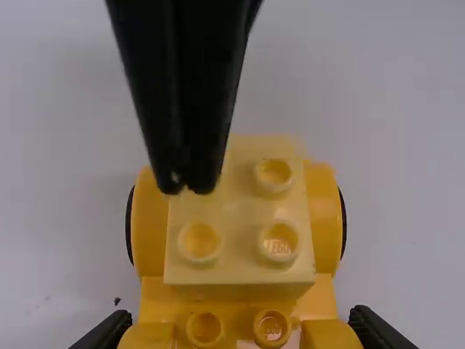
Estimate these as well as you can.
In the wrist camera image, what side-to-side and up-down translation aligns the tool tip with the pale yellow block @ (x=239, y=245)?
Move the gripper 0.0 cm left and 3.3 cm up.

